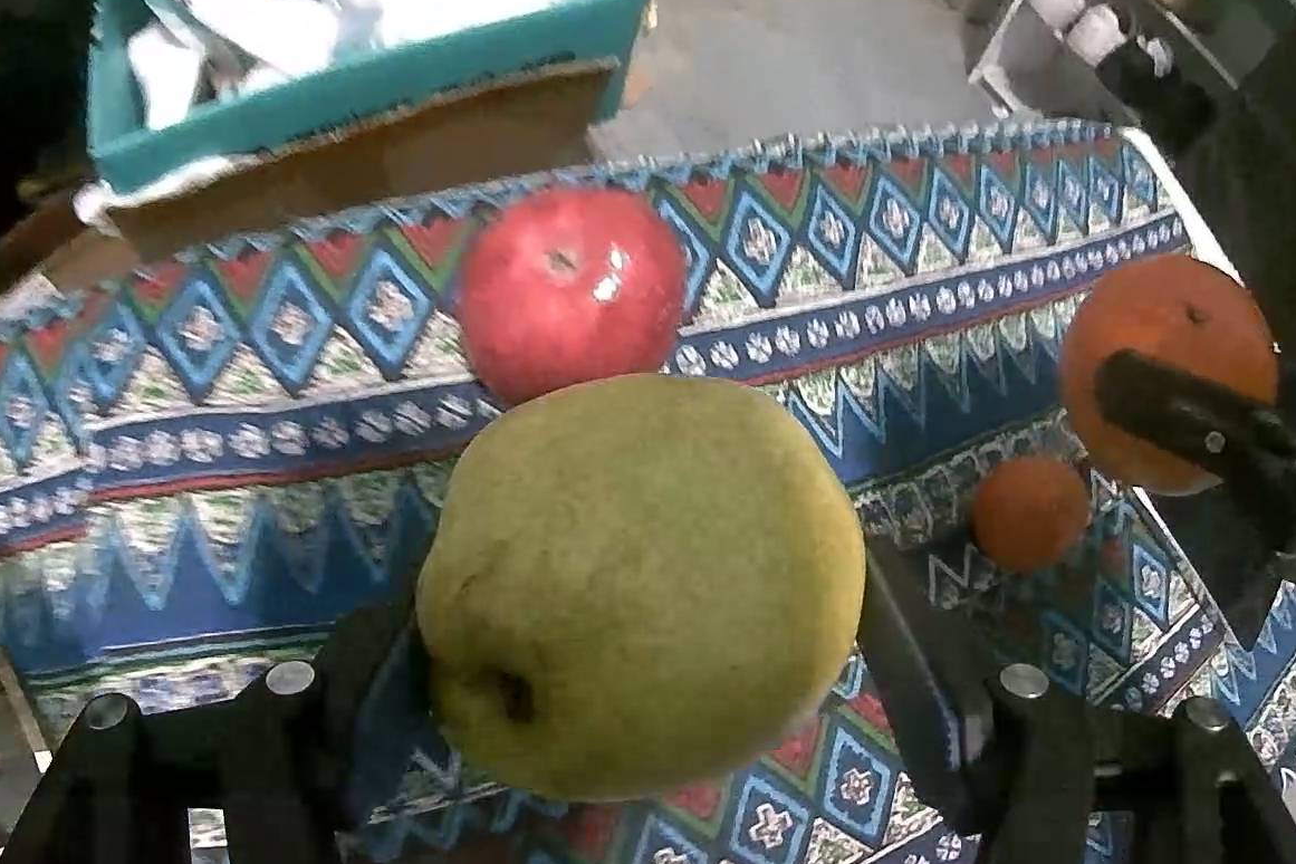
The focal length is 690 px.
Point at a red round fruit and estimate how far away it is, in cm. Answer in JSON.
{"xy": [575, 290], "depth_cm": 18.8}
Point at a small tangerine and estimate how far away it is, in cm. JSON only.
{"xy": [1027, 515], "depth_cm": 22.3}
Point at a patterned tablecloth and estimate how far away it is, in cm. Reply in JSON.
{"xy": [234, 391], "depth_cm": 19.7}
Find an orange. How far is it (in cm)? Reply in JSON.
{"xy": [1178, 324], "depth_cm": 13.1}
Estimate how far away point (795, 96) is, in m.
0.924
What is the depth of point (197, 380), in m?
0.190
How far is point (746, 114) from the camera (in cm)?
88.2
